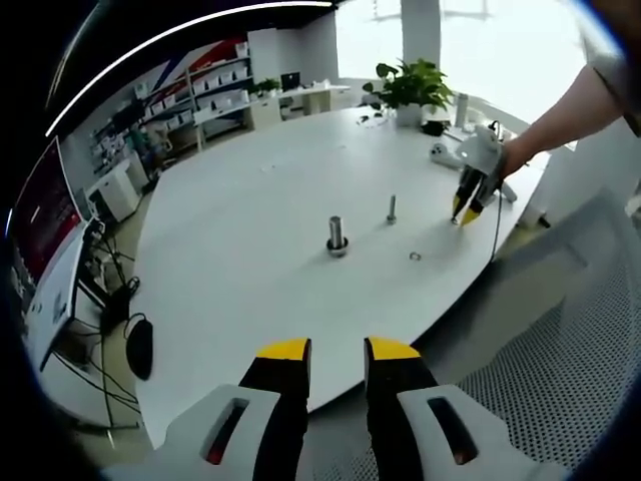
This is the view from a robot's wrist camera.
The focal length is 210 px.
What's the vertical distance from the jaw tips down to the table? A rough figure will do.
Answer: 0.15 m.
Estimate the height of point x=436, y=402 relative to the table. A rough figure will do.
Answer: 0.19 m.
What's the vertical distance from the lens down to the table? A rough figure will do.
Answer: 0.27 m.
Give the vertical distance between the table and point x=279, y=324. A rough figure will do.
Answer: 0.00 m.
